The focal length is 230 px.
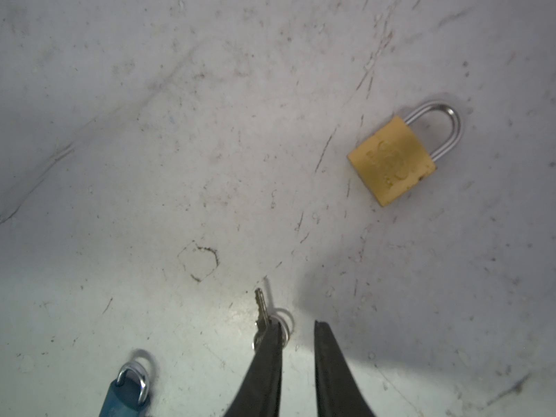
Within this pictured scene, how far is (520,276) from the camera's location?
0.083 meters

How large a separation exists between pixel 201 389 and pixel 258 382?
0.297 ft

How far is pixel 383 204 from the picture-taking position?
9.0 centimetres

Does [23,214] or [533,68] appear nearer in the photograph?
[533,68]

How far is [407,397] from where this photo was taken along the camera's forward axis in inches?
3.94

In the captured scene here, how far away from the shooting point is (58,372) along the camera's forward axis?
0.172 metres

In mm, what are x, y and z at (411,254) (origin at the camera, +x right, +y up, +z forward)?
(57, -18, 95)

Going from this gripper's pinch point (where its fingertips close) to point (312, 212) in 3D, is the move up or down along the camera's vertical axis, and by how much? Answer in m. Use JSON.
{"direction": "up", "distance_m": 0.046}

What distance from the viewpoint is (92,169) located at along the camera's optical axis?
15.0 cm

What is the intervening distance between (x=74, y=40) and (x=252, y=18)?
0.117 metres

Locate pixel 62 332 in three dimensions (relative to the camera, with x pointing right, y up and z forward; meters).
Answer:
(-0.142, -0.077, 0.168)

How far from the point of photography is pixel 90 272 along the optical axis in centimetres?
15.7

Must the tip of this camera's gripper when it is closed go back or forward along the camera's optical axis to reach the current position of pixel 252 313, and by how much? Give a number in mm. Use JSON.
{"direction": "forward", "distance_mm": 26}

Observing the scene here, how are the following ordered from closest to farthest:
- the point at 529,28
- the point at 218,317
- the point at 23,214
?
1. the point at 529,28
2. the point at 218,317
3. the point at 23,214

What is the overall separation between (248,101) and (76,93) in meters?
0.115

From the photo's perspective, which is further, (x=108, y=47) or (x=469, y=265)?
(x=108, y=47)

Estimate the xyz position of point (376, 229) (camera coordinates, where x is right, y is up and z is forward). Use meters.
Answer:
(0.043, -0.009, 0.099)

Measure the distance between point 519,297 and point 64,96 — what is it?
10.03 inches

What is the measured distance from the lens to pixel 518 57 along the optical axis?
7.9 cm

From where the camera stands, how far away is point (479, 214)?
0.086m

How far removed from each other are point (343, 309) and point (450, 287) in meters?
0.045

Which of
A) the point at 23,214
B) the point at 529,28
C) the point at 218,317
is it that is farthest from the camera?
the point at 23,214

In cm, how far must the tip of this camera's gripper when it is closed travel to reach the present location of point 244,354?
4.3

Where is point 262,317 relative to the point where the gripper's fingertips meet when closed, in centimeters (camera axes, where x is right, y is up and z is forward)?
(-1.3, -0.3, 2.4)

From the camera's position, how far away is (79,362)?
16.5 centimetres

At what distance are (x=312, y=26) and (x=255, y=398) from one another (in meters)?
0.130

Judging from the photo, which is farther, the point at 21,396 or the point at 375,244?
the point at 21,396
